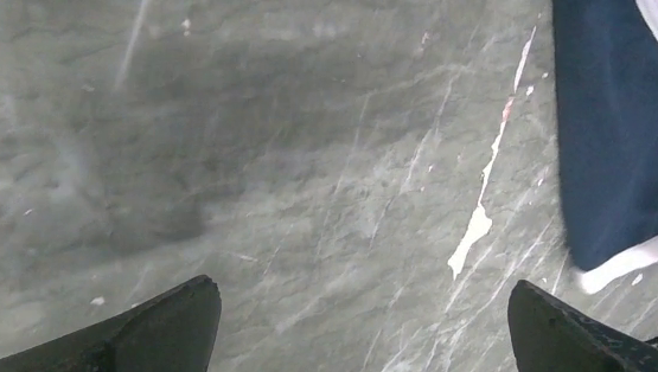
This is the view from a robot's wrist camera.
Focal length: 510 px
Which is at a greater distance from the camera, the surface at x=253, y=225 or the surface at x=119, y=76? surface at x=253, y=225
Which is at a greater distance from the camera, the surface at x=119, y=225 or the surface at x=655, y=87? surface at x=655, y=87
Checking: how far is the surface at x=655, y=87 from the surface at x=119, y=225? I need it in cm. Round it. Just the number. 23
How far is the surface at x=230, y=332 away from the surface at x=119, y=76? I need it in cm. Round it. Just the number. 10
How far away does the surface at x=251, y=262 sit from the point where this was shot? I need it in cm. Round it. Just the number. 19
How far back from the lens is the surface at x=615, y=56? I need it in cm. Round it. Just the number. 21
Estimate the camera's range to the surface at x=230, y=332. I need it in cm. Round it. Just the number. 20
